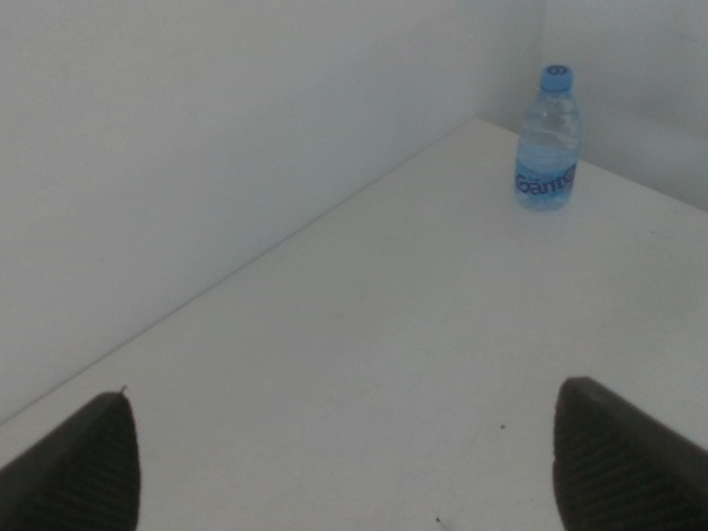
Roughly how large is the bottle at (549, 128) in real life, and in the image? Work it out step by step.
Physical span ≈ 15.9 cm
Edges: (543, 210), (554, 65)
Span in the image = √((554 - 543)² + (210 - 65)²) = 145 px
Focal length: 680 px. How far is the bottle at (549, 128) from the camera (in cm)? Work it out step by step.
Distance from the camera = focal length · physical span / span in the image = 680 · 15.9 / 145 = 74.6 cm
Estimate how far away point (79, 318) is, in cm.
66.1
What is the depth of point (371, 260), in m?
0.748
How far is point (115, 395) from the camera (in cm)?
11.2
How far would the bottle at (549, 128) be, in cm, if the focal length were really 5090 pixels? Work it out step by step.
Distance from the camera = focal length · physical span / span in the image = 5090 · 15.9 / 145 = 558.1 cm
